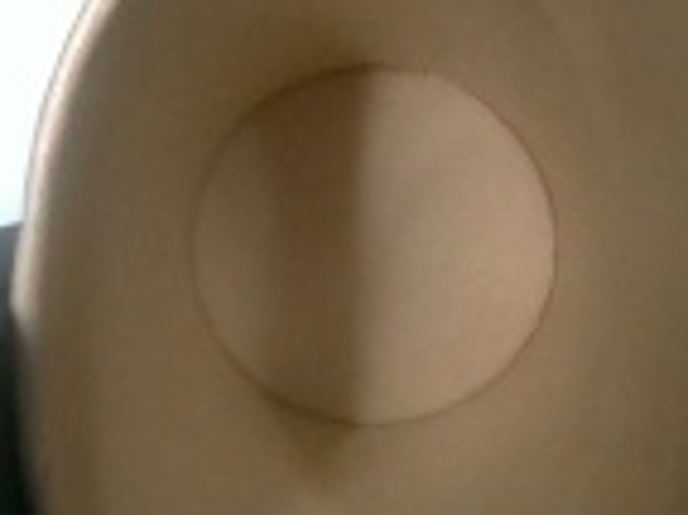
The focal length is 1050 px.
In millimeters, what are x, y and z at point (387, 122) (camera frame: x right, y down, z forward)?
(6, -19, 147)

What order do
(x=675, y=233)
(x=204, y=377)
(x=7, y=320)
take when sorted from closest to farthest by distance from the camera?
1. (x=7, y=320)
2. (x=675, y=233)
3. (x=204, y=377)

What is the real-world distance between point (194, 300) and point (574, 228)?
0.170 feet

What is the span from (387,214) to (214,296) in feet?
0.09

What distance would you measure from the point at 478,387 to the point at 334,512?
39 millimetres

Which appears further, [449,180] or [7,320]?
[449,180]

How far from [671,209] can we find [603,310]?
2.8 cm

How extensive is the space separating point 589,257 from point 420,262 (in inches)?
1.22

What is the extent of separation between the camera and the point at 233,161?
5.75 inches

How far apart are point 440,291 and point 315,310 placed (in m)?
0.02

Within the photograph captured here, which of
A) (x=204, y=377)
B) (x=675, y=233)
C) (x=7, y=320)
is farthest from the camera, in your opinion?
(x=204, y=377)

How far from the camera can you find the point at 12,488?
76 mm

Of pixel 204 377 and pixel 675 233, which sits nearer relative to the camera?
pixel 675 233

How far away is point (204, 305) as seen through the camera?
152mm

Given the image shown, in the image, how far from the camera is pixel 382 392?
15.9 cm

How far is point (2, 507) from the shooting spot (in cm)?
7.4

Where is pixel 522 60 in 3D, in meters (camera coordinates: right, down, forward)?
(0.018, -0.021, 0.111)

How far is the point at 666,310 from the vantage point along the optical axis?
100 millimetres

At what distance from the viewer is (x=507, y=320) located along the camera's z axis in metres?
0.15

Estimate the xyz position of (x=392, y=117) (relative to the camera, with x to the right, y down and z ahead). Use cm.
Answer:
(0.6, -1.9, 14.6)

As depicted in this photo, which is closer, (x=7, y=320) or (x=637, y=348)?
(x=7, y=320)

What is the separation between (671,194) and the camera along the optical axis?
0.312 ft

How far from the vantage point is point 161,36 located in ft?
0.26
